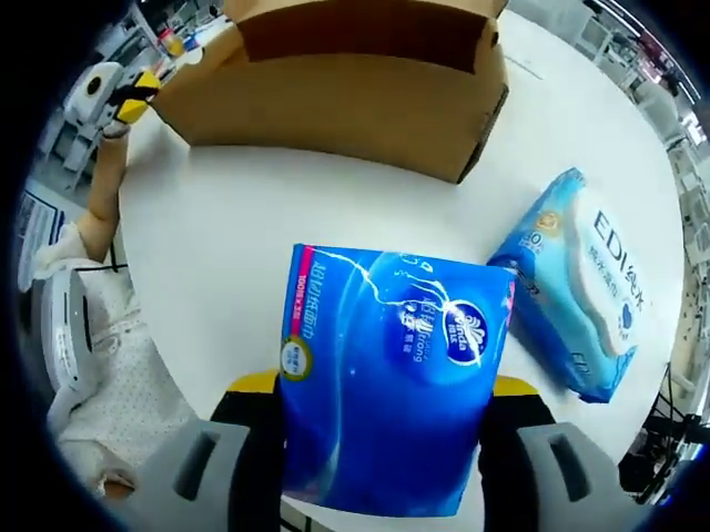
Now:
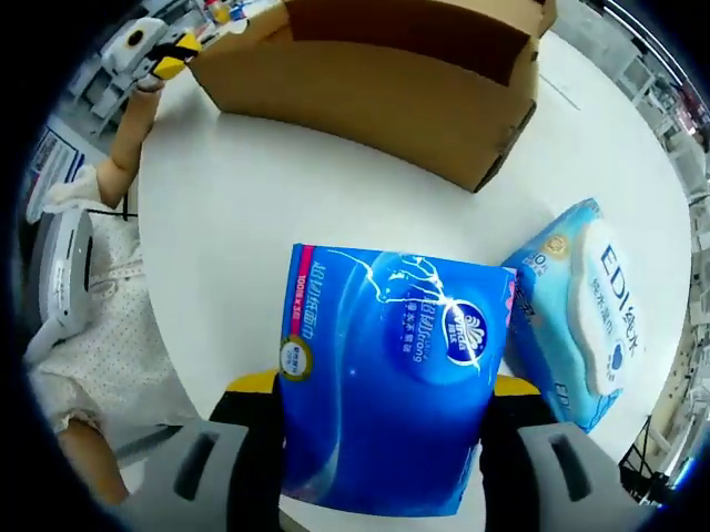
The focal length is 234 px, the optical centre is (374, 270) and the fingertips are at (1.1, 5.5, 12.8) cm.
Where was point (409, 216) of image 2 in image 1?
[396, 217]
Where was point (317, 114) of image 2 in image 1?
[285, 131]
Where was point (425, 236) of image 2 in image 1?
[413, 235]
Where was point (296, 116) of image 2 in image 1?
[263, 138]
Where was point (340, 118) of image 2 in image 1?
[307, 131]
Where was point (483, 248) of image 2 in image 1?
[474, 238]
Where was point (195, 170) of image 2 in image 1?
[175, 206]
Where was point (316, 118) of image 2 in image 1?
[283, 135]
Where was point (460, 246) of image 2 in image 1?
[451, 239]
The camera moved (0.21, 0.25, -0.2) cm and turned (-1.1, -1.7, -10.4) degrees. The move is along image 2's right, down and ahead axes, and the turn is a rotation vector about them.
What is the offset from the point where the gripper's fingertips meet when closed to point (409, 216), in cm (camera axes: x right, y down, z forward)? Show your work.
Same point in image 1: (396, 217)
Lens distortion: small
Without the rotation = (396, 217) rotated by (1.1, 1.7, 10.4) degrees = (413, 218)
Disparity in x = 413 − 409 = 4 px, too small to triangulate
Depth ≈ 14.8 cm
Right of the camera = (x − centre x) × depth ÷ focal length = (409 − 374) × 14.8 ÷ 234 = 2.2 cm
Down from the camera = (y − centre y) × depth ÷ focal length = (216 − 270) × 14.8 ÷ 234 = -3.4 cm
From the fingertips = (right, down, depth) − fingertips = (2.2, -3.4, 14.8) − (1.1, 5.5, 12.8) = (1.1, -8.9, 2.0) cm
Would the fingertips close on that exact spot? no
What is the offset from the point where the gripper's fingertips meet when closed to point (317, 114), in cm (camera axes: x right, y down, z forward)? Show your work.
Same point in image 1: (285, 131)
Lens distortion: too large to triangulate
Depth ≈ 14.5 cm
Right of the camera ≈ -4.3 cm
Down from the camera ≈ -11.8 cm
From the fingertips = (right, down, depth) − fingertips = (-4.3, -11.8, 14.5) − (1.1, 5.5, 12.8) = (-5.4, -17.3, 1.7) cm
Would the fingertips close on that exact spot? no
